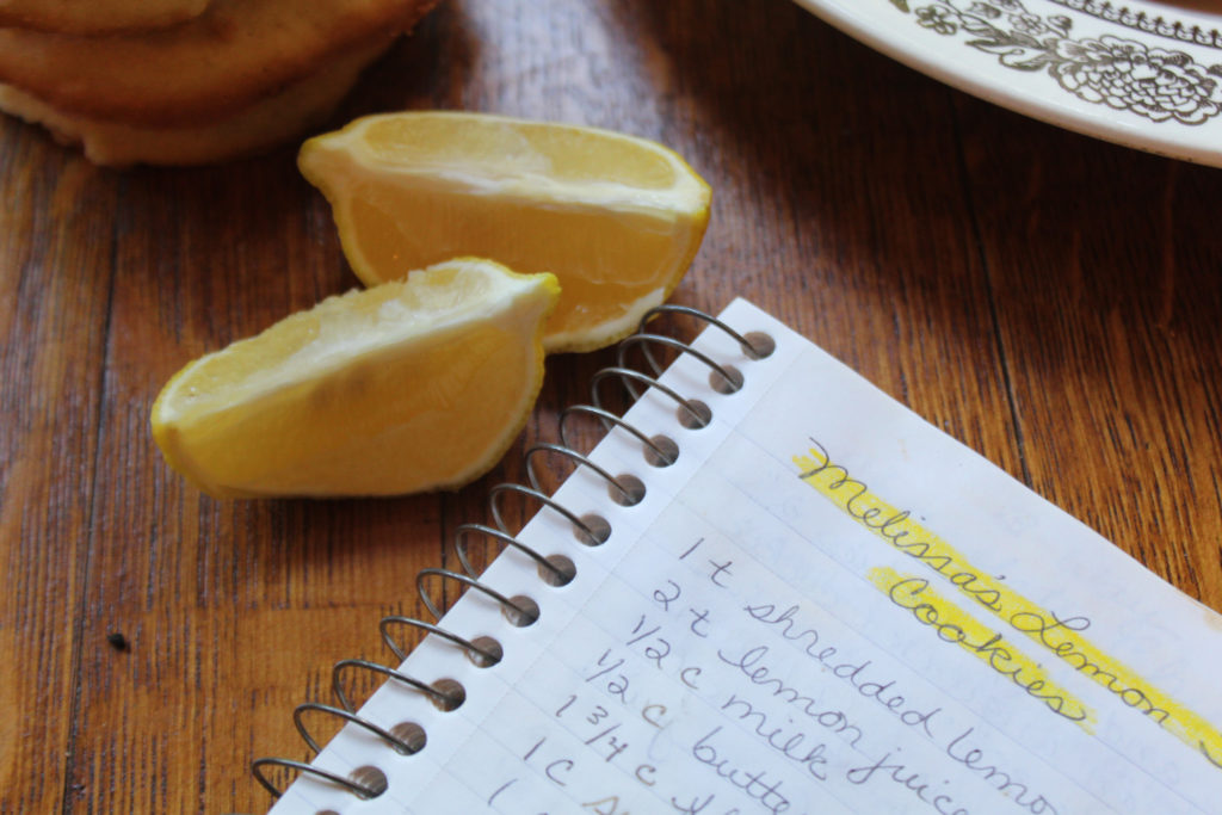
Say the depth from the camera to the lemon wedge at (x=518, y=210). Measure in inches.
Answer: Roughly 10.2in.
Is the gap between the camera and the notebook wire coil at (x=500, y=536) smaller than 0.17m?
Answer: No.
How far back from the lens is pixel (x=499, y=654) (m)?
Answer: It's about 0.228m away.
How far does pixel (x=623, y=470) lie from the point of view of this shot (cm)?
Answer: Its depth is about 24.0cm.
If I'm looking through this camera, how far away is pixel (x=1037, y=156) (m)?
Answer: 0.280m.
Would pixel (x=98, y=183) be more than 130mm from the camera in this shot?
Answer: Yes.
